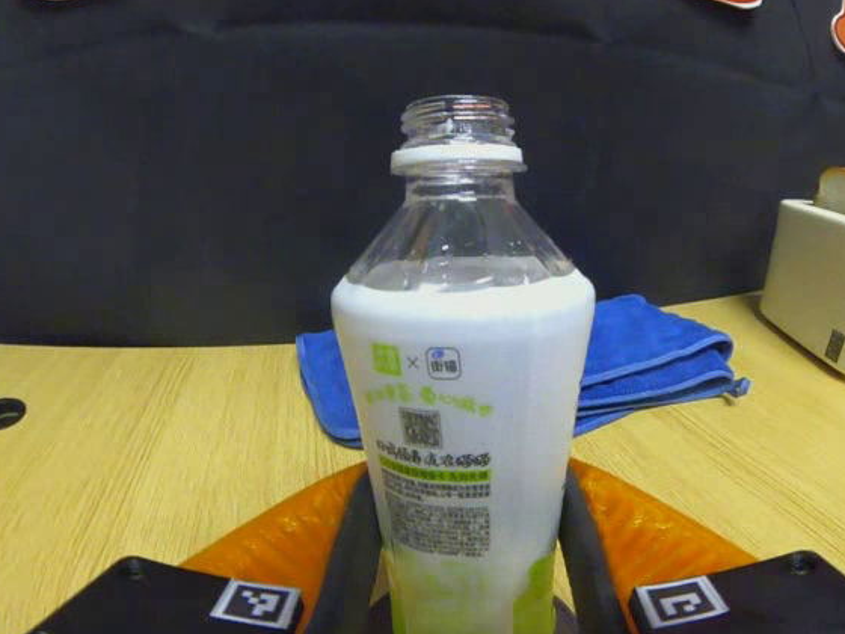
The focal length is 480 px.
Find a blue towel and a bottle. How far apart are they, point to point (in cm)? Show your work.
Blue towel: pixel (655, 352), depth: about 31.9 cm
Bottle: pixel (460, 299), depth: about 8.7 cm
Offset across the image: about 15.2 cm
Depth offset = 31.9 - 8.7 = 23.2 cm
Distance = sqrt(offset across the image^2 + depth offset^2) = sqrt(15.2^2 + 23.2^2) = 27.7 cm
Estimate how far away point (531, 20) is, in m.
0.35
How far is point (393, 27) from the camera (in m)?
0.33
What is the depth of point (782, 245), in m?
0.42
